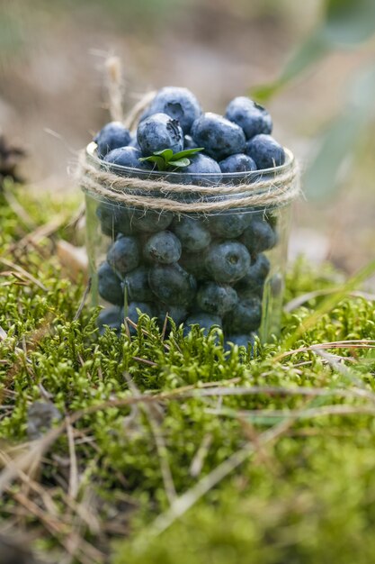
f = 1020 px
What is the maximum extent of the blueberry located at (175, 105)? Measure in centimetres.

That's around 1.7cm.

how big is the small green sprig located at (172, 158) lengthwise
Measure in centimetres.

Looks like 2.1cm.

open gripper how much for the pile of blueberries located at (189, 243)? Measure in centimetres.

Around 6.0cm, I'd say.

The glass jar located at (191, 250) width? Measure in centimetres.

Looks like 6.7cm.

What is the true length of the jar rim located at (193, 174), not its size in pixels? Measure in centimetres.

Somewhere around 6.9cm.

